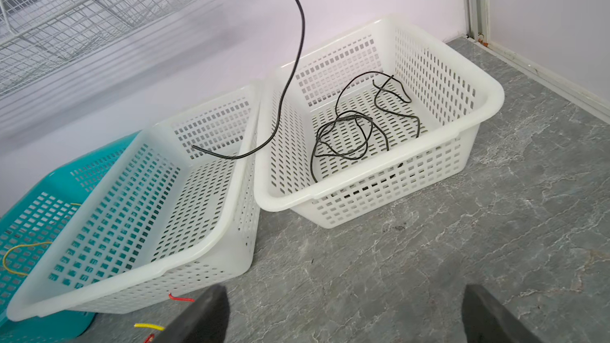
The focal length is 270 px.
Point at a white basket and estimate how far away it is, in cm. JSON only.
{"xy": [455, 94], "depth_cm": 33.0}
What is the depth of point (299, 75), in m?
0.530
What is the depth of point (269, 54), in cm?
57.1
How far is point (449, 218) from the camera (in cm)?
30.1
